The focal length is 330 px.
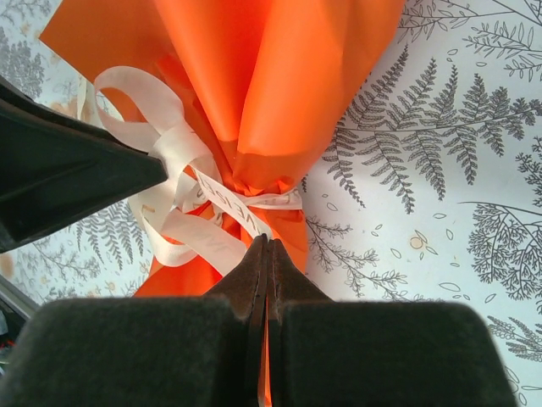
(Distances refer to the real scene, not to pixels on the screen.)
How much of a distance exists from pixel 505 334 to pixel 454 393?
207 mm

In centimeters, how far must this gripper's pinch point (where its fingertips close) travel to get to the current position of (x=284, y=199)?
7.1

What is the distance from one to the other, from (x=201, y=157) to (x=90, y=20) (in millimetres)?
138

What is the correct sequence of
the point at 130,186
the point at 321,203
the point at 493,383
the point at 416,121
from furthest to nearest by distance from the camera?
the point at 321,203
the point at 416,121
the point at 130,186
the point at 493,383

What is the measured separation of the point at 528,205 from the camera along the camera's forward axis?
17.9cm

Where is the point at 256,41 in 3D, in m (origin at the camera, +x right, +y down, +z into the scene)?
(-0.009, -0.090, 0.186)

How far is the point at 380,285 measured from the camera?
220 millimetres

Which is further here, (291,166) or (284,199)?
(284,199)

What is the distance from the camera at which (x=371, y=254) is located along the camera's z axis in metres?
0.22

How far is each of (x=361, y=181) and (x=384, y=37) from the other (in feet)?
0.29

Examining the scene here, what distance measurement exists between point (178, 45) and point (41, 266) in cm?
38.4

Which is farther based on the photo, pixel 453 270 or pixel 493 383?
pixel 453 270

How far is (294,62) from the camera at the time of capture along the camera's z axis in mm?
156

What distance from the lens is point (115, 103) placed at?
250 millimetres

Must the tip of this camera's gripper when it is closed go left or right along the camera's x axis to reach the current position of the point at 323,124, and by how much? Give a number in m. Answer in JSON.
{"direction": "right", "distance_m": 0.029}

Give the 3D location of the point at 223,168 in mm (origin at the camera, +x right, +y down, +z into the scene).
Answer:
(-31, -21, 211)

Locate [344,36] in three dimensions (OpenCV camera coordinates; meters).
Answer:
(0.033, -0.075, 0.151)

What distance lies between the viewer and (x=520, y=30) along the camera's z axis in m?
0.17

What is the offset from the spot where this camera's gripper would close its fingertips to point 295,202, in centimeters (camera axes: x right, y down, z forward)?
(1.7, -1.9, 7.3)

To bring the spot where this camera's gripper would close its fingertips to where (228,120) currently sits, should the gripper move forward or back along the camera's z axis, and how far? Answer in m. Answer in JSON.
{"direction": "forward", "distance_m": 0.044}

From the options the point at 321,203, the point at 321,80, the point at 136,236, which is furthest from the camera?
the point at 136,236

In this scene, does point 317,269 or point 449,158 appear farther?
point 317,269

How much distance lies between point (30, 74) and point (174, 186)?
35.3 centimetres

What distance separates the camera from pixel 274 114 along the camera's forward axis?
17.0 cm

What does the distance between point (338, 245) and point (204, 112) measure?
0.13 meters

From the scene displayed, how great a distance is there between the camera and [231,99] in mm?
190

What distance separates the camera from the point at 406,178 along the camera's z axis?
0.21m
